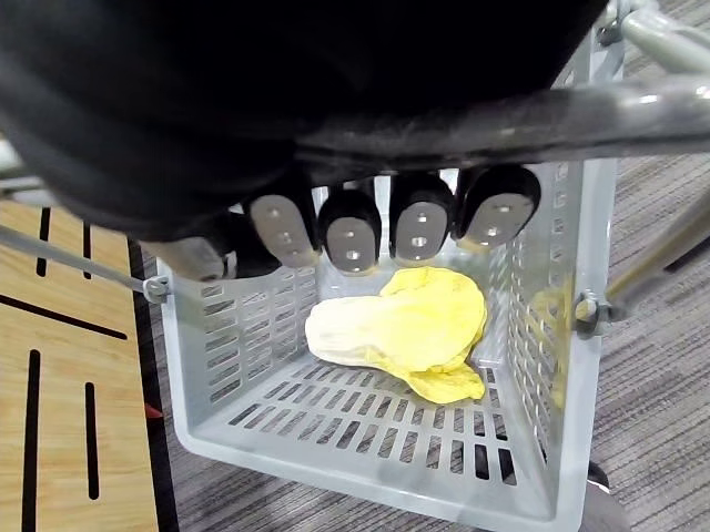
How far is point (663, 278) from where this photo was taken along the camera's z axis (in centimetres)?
9.0

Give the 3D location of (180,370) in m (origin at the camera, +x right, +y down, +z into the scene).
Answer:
(-0.125, 0.069, 0.252)

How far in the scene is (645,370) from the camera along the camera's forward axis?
502 mm

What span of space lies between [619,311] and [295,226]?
129 millimetres

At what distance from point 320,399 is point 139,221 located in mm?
260

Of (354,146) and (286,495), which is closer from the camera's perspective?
(354,146)

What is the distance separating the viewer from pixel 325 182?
7.7 centimetres

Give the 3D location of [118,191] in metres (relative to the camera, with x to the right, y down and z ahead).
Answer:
(-0.039, -0.015, 0.058)

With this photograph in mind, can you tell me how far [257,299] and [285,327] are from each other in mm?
52

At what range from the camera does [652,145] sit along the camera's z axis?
0.052 meters

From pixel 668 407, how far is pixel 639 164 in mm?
379

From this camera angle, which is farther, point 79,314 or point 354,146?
point 79,314

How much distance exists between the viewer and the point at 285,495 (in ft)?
1.988

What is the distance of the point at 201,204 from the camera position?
66mm

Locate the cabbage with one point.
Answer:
(394, 326)

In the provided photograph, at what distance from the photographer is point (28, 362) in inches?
23.11

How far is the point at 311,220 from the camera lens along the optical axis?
0.283ft
